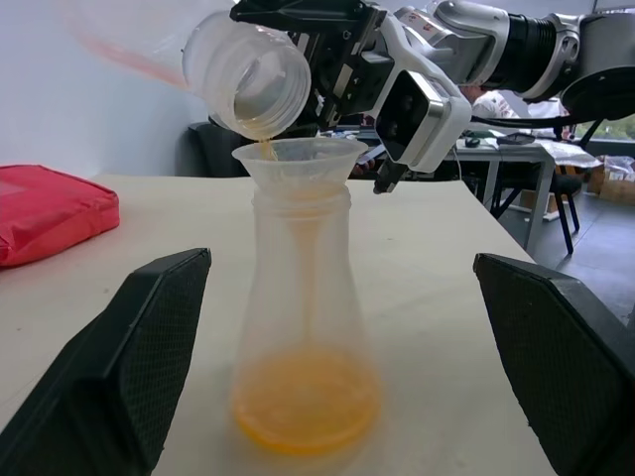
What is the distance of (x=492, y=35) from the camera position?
27.8cm

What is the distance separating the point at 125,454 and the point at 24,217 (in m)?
0.488

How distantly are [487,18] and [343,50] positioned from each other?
14.1cm

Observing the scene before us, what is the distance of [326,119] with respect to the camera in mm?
236

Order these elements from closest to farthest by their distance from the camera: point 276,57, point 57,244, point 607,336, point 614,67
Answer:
point 607,336 < point 276,57 < point 614,67 < point 57,244

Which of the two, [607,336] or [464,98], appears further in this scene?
[464,98]

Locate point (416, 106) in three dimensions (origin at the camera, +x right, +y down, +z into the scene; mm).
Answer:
(50, -67, 196)

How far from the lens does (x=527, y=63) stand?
291mm

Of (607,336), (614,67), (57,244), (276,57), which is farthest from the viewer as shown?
(57,244)

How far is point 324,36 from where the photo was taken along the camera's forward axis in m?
0.207

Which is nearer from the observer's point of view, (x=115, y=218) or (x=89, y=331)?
(x=89, y=331)

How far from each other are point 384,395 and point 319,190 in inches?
5.79

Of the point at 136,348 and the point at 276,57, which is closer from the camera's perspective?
the point at 136,348

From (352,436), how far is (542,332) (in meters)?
0.162

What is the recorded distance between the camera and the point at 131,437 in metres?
0.061

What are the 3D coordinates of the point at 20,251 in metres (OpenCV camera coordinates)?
(-0.326, 0.013, 0.426)

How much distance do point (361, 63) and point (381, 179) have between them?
0.070 m

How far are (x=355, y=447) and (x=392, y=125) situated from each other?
0.571 feet

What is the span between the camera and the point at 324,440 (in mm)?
202

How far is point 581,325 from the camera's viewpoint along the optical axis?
6.3 cm

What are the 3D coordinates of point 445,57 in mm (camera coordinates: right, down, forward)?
(92, -130, 275)

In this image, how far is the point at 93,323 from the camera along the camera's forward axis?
6.4 cm

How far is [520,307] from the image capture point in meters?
0.080
